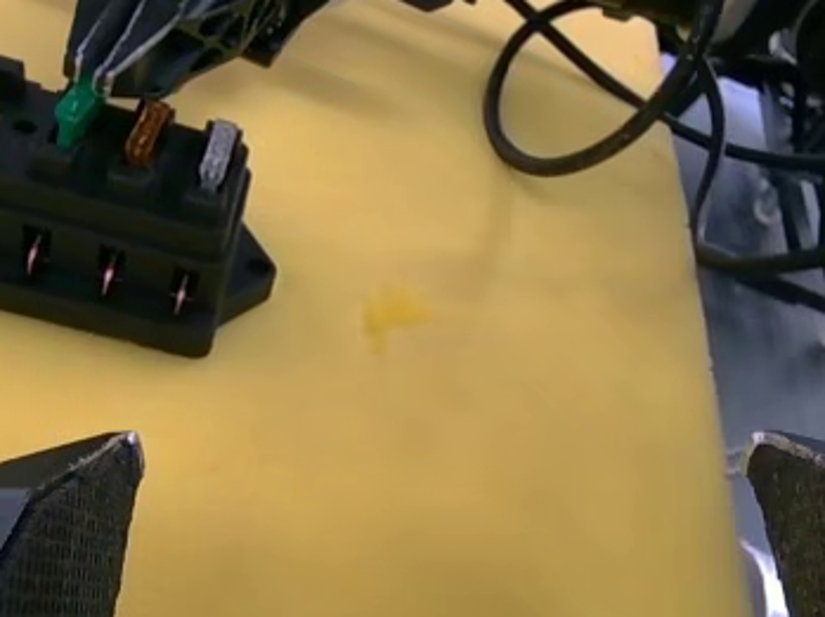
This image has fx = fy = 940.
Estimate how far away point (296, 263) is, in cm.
23.3
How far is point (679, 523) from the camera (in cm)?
20.9
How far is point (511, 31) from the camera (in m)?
0.366
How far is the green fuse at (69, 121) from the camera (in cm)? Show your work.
Actual size ≈ 1.3 cm
Endpoints: (58, 142), (89, 87)
Size in pixels = √((89 - 58)² + (142 - 87)²) = 63 px
Depth = focal length × actual size / size in pixels = 940 × 1.3 / 63 = 19.4 cm
